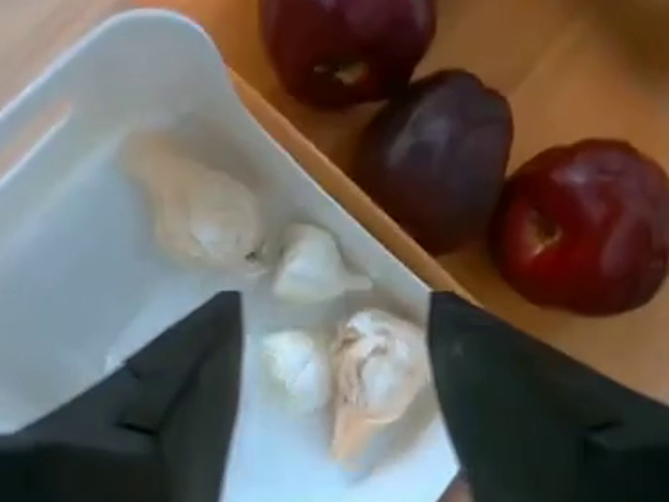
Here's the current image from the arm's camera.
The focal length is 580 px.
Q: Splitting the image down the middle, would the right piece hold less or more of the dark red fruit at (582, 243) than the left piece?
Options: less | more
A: more
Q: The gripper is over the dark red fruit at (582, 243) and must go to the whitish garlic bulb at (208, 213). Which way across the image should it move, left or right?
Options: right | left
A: left
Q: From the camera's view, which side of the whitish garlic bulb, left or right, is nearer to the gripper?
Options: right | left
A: right
